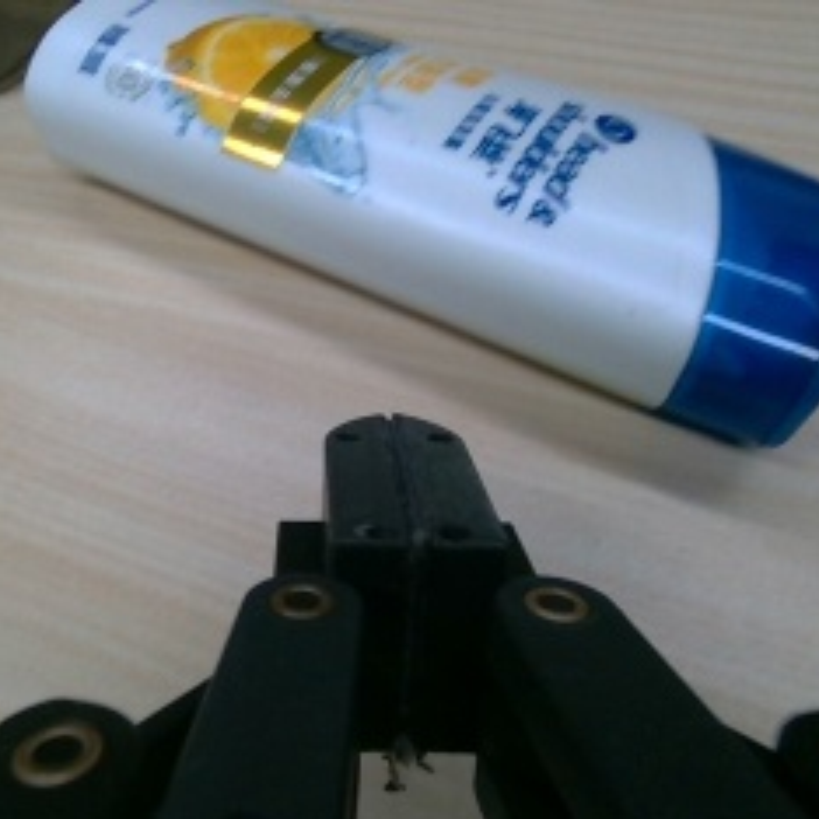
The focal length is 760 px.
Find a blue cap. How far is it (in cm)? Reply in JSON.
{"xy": [782, 295], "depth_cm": 11.7}
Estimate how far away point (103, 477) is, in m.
0.148
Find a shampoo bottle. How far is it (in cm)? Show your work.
Pixel: (411, 187)
Endpoints: (401, 302), (495, 72)
Span in pixels = √((495 - 401)² + (302 - 72)²) = 248 px
Real span ≈ 4.8 cm
Depth = focal length · real span / span in pixels = 760 · 4.8 / 248 = 14.7 cm
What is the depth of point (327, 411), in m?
0.151
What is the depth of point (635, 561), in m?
0.130
